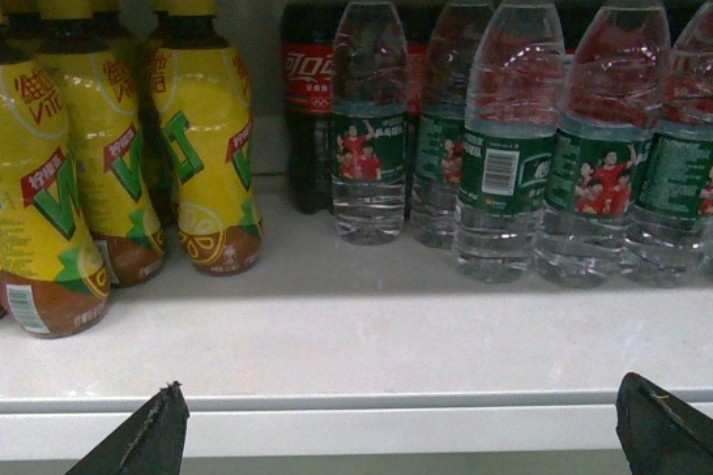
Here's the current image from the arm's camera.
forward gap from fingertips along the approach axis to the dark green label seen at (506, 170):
276 millimeters.
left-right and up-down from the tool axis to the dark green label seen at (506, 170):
99 millimeters to the right; 41 millimeters down.
